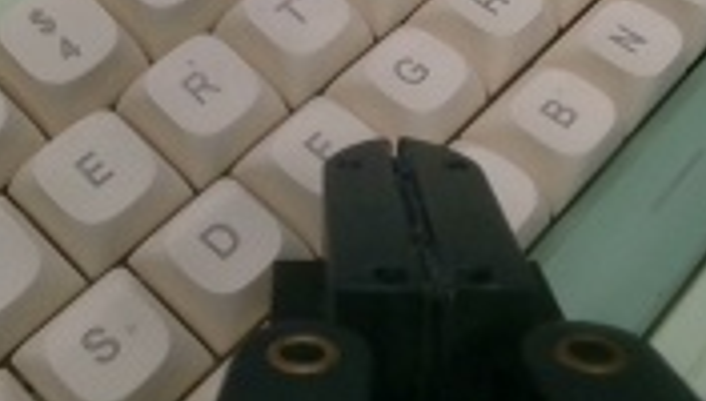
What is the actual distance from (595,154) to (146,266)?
0.064 metres

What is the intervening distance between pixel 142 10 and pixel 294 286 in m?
0.053

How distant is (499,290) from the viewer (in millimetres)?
74

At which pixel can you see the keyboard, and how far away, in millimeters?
(54, 62), 116 millimeters

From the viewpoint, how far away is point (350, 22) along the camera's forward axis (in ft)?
0.424

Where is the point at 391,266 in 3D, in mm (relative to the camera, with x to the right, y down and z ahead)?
(3, 6, 75)

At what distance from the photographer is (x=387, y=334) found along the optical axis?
0.073 metres

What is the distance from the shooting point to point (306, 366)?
6.8 centimetres

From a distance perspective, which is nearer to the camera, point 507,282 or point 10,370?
point 507,282

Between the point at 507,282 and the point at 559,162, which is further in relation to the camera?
the point at 559,162

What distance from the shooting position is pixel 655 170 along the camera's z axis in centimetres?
12.3

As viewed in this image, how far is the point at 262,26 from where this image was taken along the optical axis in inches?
4.93

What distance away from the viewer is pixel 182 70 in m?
0.120

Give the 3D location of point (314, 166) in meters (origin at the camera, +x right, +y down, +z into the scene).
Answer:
(-0.005, -0.005, 0.116)

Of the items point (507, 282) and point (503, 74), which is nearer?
point (507, 282)

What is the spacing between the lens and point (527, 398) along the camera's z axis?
2.61 inches

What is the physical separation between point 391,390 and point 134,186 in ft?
0.173

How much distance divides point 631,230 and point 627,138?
21mm
